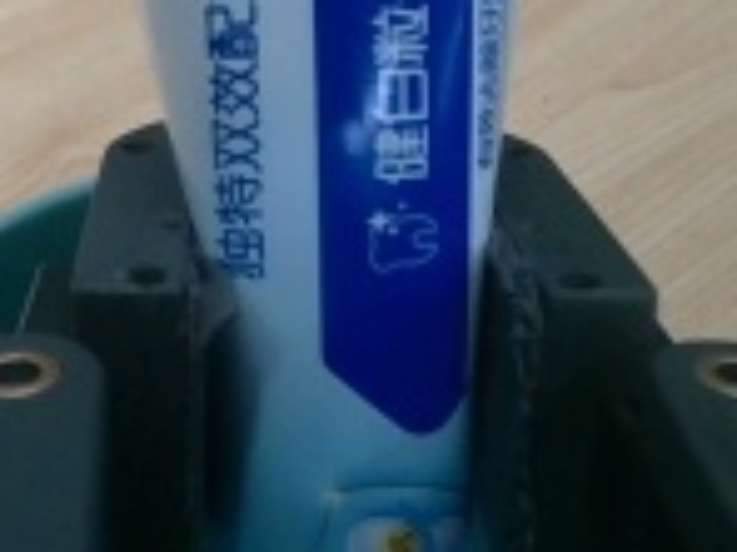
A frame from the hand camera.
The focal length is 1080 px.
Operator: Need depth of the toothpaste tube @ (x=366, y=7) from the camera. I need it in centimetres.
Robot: I'd estimate 7.7 cm.
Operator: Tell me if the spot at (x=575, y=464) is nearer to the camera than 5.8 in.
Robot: Yes.
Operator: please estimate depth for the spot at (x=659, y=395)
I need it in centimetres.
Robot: I'd estimate 7.7 cm.
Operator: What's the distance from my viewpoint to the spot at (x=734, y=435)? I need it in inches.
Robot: About 2.9 in.
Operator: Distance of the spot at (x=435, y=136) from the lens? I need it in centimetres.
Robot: Looks like 8.1 cm.
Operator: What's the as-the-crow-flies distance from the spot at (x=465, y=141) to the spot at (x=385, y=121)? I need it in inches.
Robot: Roughly 0.3 in in a straight line.
